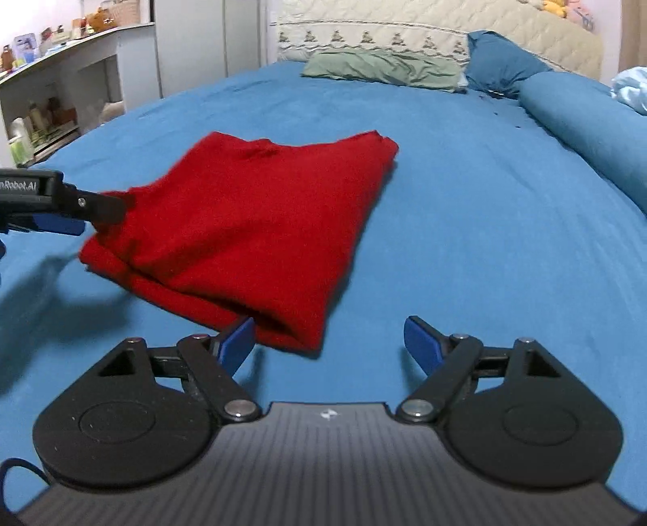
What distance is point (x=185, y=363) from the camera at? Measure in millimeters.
About 77 mm
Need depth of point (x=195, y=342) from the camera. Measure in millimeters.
About 89 mm
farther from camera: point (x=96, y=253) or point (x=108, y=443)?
Point (x=96, y=253)
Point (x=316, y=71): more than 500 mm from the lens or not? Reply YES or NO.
YES
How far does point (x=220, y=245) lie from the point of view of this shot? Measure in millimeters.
About 196 mm
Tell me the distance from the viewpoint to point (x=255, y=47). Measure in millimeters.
About 1228 mm
